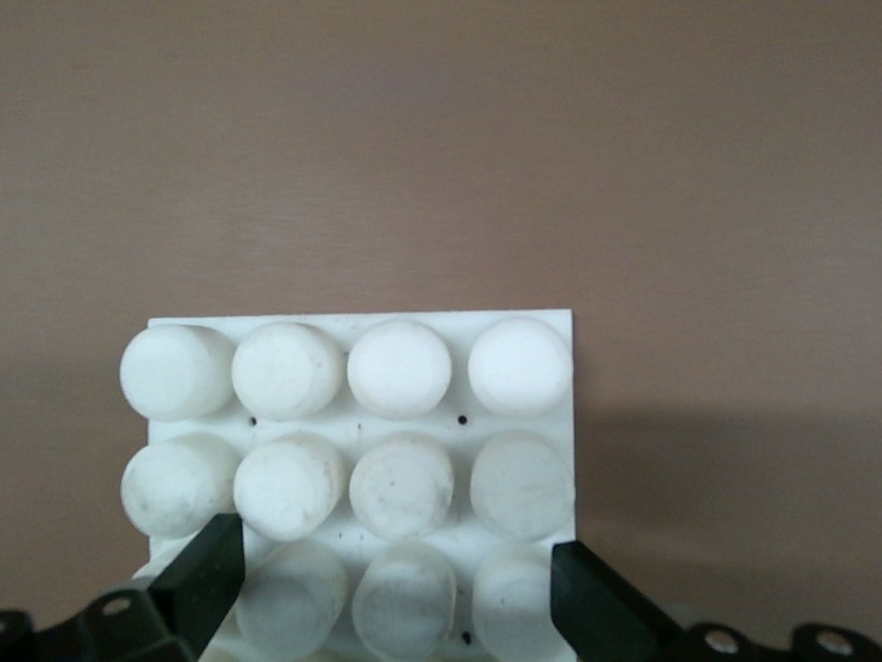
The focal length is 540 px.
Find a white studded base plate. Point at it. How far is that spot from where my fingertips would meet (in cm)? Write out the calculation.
Where the fingertips would meet: pixel (409, 527), depth ≈ 16.4 cm
White studded base plate: pixel (412, 415), depth ≈ 13.8 cm
Forward = object depth − fingertip depth = 13.8 − 16.4 = -2.6 cm
Right of the fingertips ≈ 0.3 cm
Down from the fingertips ≈ -3.8 cm
Distance = √(forward² + right² + down²) = √((-2.6)² + 0.3² + (-3.8)²) = 4.6 cm
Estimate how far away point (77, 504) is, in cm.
16.8
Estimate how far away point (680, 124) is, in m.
0.157
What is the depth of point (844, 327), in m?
0.151
